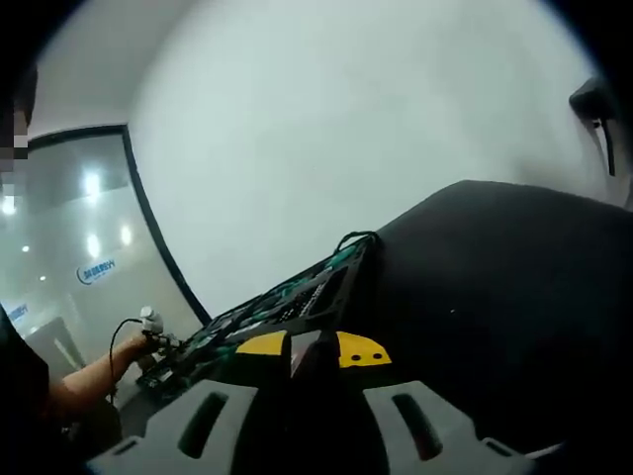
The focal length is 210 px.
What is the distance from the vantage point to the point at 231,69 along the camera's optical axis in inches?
21.75

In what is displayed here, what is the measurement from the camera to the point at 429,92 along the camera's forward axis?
0.391m

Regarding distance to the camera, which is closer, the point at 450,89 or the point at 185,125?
the point at 450,89

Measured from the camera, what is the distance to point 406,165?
0.482 metres

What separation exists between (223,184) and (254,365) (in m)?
0.743

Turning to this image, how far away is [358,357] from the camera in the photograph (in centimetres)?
8.2

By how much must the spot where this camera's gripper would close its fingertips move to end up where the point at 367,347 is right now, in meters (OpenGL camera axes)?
(0.014, 0.002, 0.039)

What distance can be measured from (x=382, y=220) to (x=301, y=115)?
0.381 meters

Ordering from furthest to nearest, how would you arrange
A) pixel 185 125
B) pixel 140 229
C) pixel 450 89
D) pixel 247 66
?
pixel 140 229, pixel 185 125, pixel 247 66, pixel 450 89

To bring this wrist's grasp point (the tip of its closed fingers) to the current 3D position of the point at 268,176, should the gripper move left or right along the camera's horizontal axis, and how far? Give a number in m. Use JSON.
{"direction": "left", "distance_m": 0.159}

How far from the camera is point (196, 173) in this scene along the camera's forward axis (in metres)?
0.737

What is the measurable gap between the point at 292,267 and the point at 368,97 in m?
0.576

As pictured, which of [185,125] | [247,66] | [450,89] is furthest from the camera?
[185,125]

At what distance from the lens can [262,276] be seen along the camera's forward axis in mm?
752

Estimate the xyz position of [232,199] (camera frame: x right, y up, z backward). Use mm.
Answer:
(-296, 138, -701)

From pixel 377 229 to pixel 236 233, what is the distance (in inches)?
19.47

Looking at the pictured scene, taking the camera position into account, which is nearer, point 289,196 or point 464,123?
point 464,123

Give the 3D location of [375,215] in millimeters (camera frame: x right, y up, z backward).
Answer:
(163, 61, -550)

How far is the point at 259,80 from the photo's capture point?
53.6 centimetres

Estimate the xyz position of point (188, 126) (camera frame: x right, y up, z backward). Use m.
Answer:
(-0.552, 0.485, -0.690)

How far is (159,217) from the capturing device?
923mm

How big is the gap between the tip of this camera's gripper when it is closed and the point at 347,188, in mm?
474

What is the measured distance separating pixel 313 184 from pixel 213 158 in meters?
0.422

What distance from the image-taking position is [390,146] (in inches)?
18.96

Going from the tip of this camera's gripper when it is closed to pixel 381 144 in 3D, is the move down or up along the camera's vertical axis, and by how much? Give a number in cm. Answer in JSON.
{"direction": "up", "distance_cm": 29.7}

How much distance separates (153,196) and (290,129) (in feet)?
2.998

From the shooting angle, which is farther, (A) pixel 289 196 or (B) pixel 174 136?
(B) pixel 174 136
